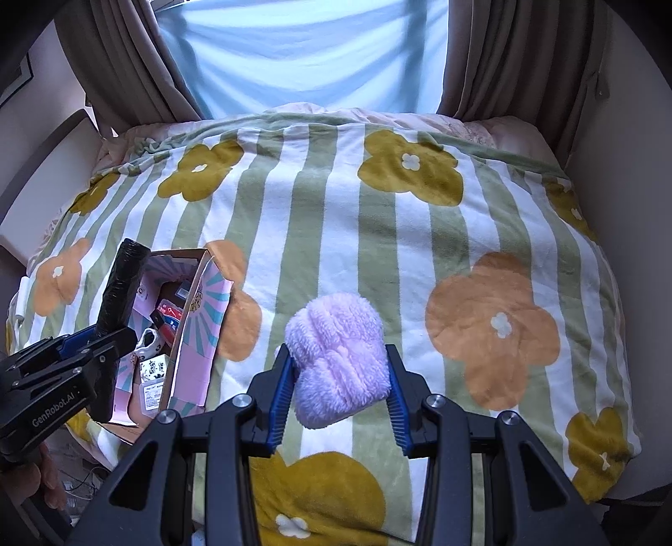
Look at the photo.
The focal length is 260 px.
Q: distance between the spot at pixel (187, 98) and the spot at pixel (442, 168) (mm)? 1061 mm
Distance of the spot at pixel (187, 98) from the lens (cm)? 74.7 cm
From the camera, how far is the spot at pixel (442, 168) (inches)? 21.1 in
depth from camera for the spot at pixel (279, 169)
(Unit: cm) 58.3 cm
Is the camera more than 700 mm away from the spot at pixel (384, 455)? no
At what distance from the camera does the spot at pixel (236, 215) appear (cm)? 54.5 cm
